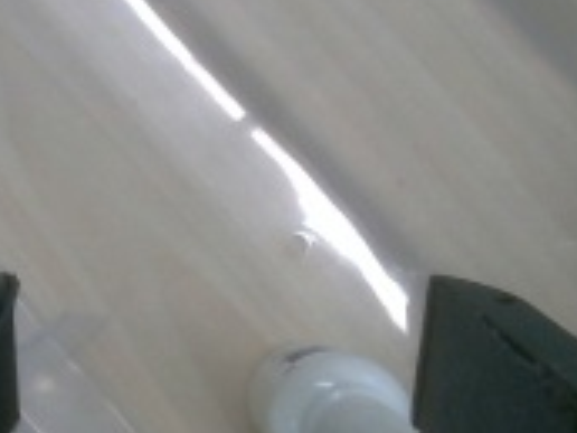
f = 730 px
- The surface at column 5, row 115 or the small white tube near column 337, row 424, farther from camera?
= surface at column 5, row 115
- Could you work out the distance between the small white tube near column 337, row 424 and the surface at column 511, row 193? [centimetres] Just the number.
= 10.6
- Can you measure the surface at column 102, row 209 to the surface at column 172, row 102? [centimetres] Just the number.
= 3.7
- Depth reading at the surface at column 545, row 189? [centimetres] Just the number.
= 22.6
